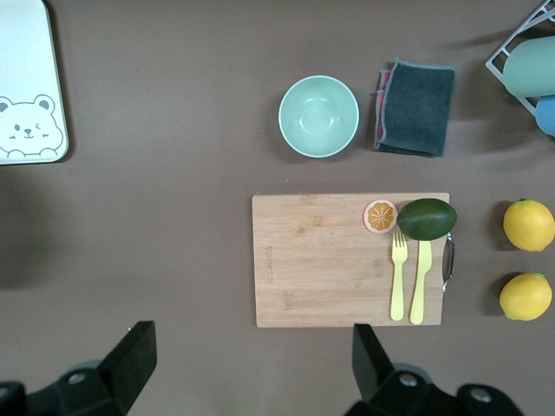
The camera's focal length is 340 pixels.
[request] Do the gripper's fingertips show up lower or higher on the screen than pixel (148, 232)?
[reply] Lower.
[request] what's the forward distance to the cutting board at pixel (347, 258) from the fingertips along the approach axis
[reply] 40.6 cm.
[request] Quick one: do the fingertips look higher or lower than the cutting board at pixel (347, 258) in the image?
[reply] Lower.
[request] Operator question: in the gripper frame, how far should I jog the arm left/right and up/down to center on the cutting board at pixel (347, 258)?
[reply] Right by 13.1 cm, down by 7.3 cm.
